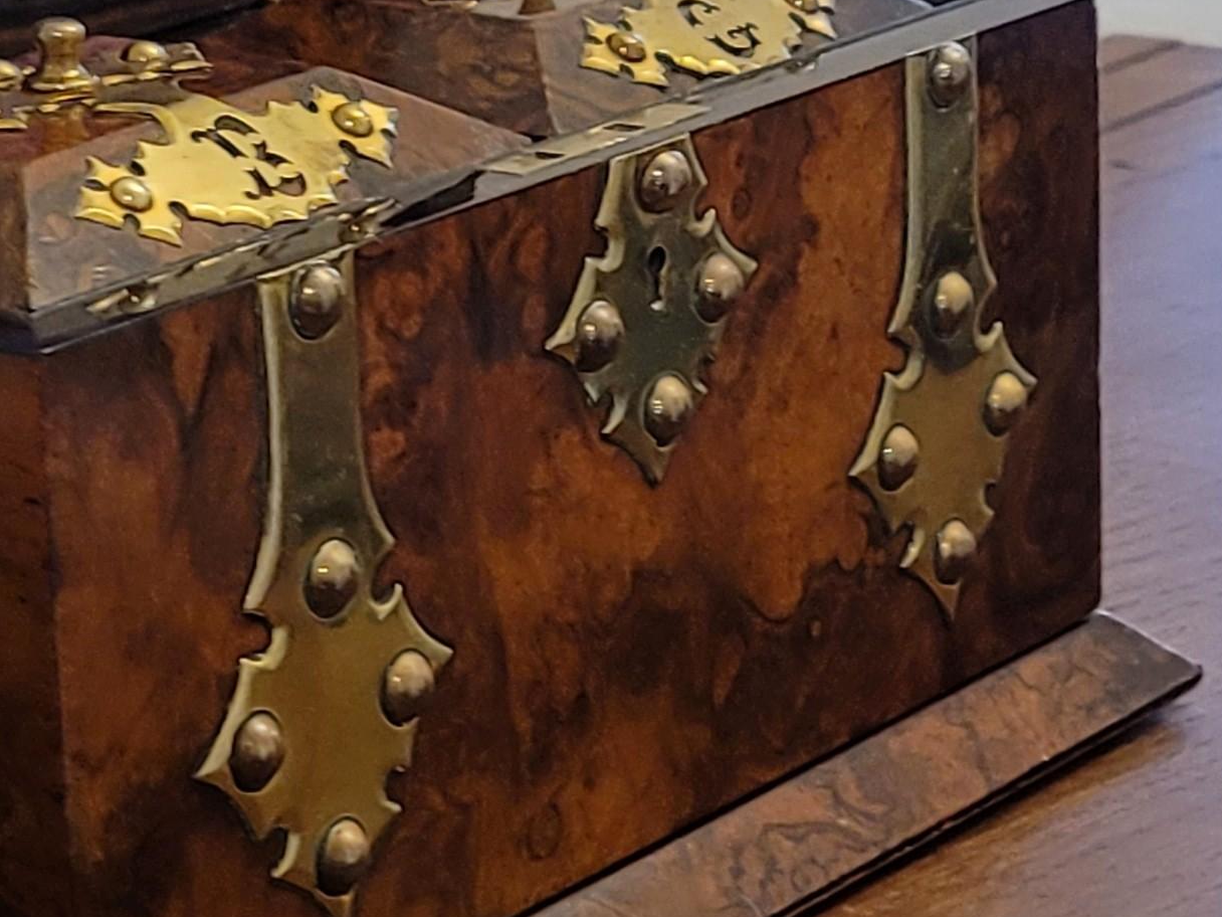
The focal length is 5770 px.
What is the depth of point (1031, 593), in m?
0.865
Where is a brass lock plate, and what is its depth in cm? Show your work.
Pixel: (650, 302)
Edge pixels: (639, 471), (669, 147)
Size in the image = √((669 - 639)² + (471 - 147)²) = 325 px
Real size ≈ 4.4 cm
Depth = focal length × real size / size in the image = 5770 × 4.4 / 325 = 78.1 cm
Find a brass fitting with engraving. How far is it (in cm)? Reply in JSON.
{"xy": [319, 613], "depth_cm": 74.0}
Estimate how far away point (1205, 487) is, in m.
0.972
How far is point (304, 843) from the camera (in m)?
0.743
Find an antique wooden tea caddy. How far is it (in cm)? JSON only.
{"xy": [100, 271], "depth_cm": 72.6}
